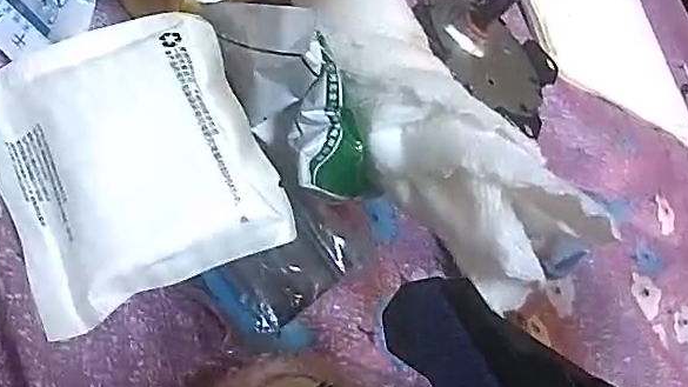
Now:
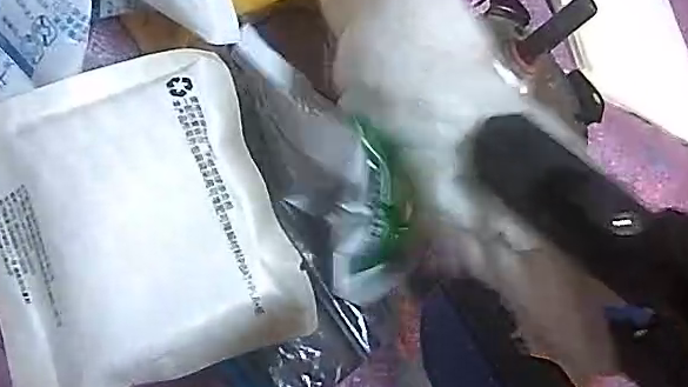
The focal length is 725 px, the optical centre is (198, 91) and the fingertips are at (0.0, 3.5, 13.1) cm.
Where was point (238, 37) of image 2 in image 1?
[220, 1]
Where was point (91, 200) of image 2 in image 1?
[97, 134]
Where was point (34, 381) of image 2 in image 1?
[49, 288]
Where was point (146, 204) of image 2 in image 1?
[144, 135]
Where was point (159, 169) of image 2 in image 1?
[155, 106]
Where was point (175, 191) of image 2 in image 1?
[169, 124]
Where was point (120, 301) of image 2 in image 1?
[123, 218]
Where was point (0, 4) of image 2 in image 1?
out of view
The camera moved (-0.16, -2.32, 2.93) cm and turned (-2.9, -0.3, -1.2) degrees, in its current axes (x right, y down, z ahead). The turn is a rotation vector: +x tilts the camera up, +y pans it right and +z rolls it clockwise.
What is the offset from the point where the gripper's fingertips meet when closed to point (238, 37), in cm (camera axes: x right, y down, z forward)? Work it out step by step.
Match in image 1: (220, 1)
Lens distortion: small
Without the rotation = (220, 1) rotated by (2.9, 0.3, 1.2) degrees = (226, -36)
Shift in y = -36 - 37 = -73 px
Pixels from centre = -36 - 91 = -127 px
Depth = (focal length * move down - pixels from centre * move ahead) / shift = (725 * (-2.32) - (-127) * 2.93) / (-73) = (-1682 - (-372.11)) / (-73) = -1309.89 / (-73) = 17.9 cm
Right of the camera = (x - centre x) * depth / focal length = (238 - 198) * 17.9 / 725 = 1.0 cm
Down from the camera = (y - centre y) * depth / focal length = (37 - 91) * 17.9 / 725 = -1.3 cm
From the fingertips = (right, down, depth) - fingertips = (1.0, -1.3, 17.9) - (0.0, 3.5, 13.1) = (1.0, -4.8, 4.8) cm
Between the fingers? no
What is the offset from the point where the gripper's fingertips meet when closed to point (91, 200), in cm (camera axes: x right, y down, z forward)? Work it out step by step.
Match in image 1: (97, 134)
Lens distortion: small
Without the rotation = (97, 134) rotated by (2.9, 0.3, 1.2) degrees = (101, 95)
Shift in y = 95 - 200 = -105 px
Pixels from centre = 95 - 91 = 4 px
Depth = (focal length * move down - pixels from centre * move ahead) / shift = (725 * (-2.32) - 4 * 2.93) / (-105) = (-1682 - 11.72) / (-105) = -1693.72 / (-105) = 16.1 cm
Right of the camera = (x - centre x) * depth / focal length = (91 - 198) * 16.1 / 725 = -2.4 cm
Down from the camera = (y - centre y) * depth / focal length = (200 - 91) * 16.1 / 725 = 2.4 cm
From the fingertips = (right, down, depth) - fingertips = (-2.4, 2.4, 16.1) - (0.0, 3.5, 13.1) = (-2.4, -1.1, 3.0) cm
Between the fingers? no
